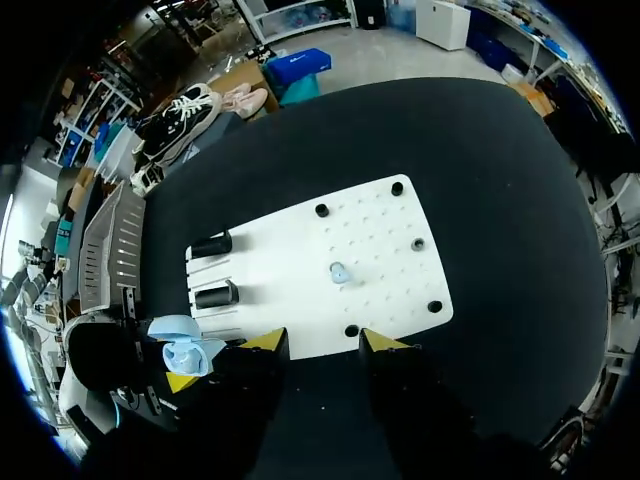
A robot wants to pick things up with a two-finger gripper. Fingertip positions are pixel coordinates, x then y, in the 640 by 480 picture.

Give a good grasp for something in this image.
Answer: [[324, 280], [359, 265]]

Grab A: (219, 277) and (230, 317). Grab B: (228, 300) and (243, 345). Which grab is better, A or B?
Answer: A

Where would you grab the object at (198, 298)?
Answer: [[221, 279], [227, 316]]

